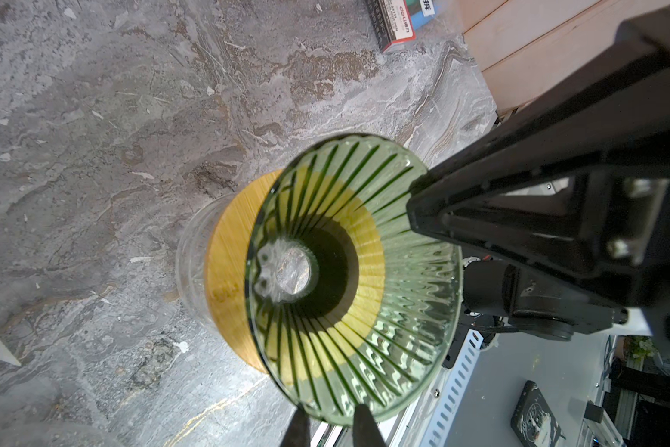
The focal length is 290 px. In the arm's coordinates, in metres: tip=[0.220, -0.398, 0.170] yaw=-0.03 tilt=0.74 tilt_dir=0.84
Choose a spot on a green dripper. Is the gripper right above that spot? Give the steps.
Green dripper: at (372, 348)
Where the gripper would land: (315, 413)
Error right in the image ≈ 0.038 m
Error up in the image ≈ 0.014 m
Image right, in the arm's axes = (cos(yaw), sin(yaw)) = (cos(-0.03), sin(-0.03)) = (1.000, -0.030)
Image up, in the arm's axes = (-sin(yaw), cos(yaw)) = (0.030, 1.000)
Move = error right * image right + error up * image up = 0.038 * (1.000, -0.030) + 0.014 * (0.030, 1.000) = (0.038, 0.013) m
Target = tip + move = (0.220, -0.398) + (0.038, 0.013) = (0.258, -0.385) m
Length of the move = sqrt(0.038^2 + 0.013^2) = 0.040 m
Lined up (within 0.02 m)? 0.040 >= 0.02, so no
